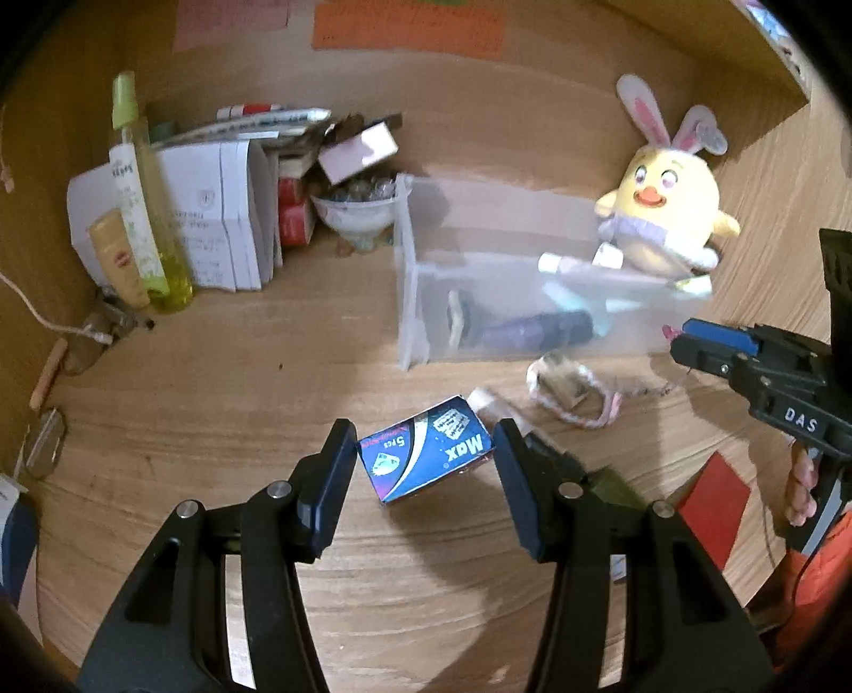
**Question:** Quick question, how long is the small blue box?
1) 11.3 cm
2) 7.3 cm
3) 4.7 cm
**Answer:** 3

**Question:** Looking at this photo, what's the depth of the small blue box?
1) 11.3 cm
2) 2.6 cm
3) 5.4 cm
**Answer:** 1

